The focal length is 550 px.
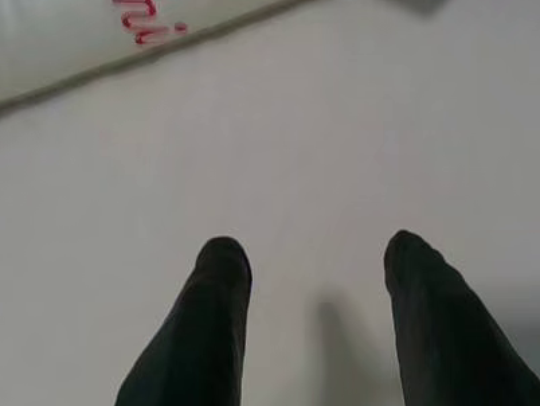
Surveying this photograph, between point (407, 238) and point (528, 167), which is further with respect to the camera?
point (528, 167)

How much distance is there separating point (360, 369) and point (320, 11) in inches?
6.40

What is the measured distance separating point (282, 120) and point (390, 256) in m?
0.117

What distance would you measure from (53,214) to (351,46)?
0.163 m

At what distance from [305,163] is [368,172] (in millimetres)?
27

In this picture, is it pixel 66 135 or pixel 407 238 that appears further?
pixel 66 135

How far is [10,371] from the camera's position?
0.233 m

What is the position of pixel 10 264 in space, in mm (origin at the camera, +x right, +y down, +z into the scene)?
(-126, 30, 265)

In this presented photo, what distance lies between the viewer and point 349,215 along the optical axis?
0.649ft

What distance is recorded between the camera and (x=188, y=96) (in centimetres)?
26.4

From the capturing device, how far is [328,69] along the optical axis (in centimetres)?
23.4

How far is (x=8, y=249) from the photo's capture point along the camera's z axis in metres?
0.270

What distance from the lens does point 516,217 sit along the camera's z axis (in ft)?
0.566

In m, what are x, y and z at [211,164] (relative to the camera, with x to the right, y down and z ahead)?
(-0.025, -0.017, 0.238)

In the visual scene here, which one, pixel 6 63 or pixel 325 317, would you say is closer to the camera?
pixel 325 317

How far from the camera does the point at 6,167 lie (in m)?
0.301

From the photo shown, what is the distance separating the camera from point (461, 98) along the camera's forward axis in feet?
0.658

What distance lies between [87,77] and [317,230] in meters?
0.179

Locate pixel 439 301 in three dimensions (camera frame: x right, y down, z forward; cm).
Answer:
(2.5, 1.4, 8.0)

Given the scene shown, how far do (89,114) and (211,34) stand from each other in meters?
0.078

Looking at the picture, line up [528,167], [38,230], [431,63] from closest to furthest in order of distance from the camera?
1. [528,167]
2. [431,63]
3. [38,230]

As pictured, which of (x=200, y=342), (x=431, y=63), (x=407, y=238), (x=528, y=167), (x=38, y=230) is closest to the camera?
(x=200, y=342)

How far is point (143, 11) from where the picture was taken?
26.1 centimetres
